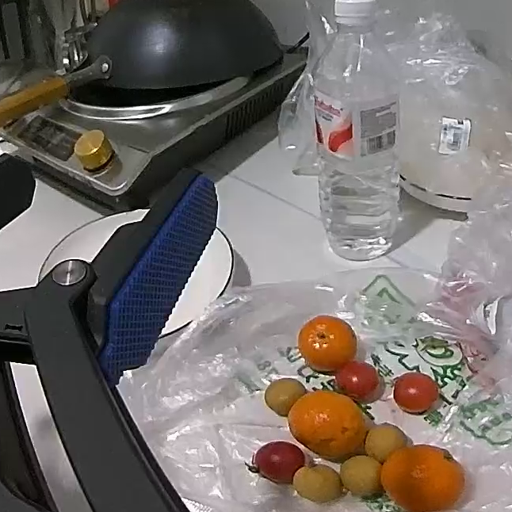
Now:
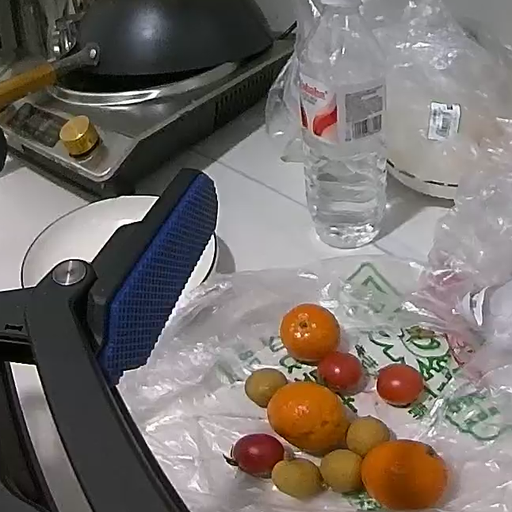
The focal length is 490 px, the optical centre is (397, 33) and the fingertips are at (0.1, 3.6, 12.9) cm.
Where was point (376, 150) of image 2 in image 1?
[390, 165]
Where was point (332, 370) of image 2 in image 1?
[350, 379]
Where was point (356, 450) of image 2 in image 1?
[375, 456]
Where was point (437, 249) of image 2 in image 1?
[450, 261]
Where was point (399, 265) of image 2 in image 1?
[414, 277]
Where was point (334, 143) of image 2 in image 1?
[350, 159]
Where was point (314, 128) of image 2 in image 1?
[329, 144]
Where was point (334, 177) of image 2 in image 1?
[348, 190]
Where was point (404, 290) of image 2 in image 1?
[419, 301]
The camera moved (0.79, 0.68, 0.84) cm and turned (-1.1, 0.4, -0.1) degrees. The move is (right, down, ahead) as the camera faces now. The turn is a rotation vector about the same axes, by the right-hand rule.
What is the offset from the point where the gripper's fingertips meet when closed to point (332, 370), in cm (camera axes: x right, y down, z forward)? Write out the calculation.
Match in image 1: (350, 379)
Lens distortion: too large to triangulate
Depth: about 24.4 cm
Right of the camera: about -3.9 cm
Down from the camera: about 20.5 cm
From the fingertips = (right, down, depth) - fingertips = (-3.9, 20.5, 24.4) - (0.1, 3.6, 12.9) = (-4.0, 16.9, 11.5) cm
Between the fingers? no
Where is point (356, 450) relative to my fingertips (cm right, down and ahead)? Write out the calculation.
Match in image 1: (375, 456)
Lens distortion: too large to triangulate
Depth: about 19.1 cm
Right of the camera: about -2.2 cm
Down from the camera: about 22.5 cm
From the fingertips = (right, down, depth) - fingertips = (-2.2, 22.5, 19.1) - (0.1, 3.6, 12.9) = (-2.3, 18.9, 6.2) cm
Between the fingers? no
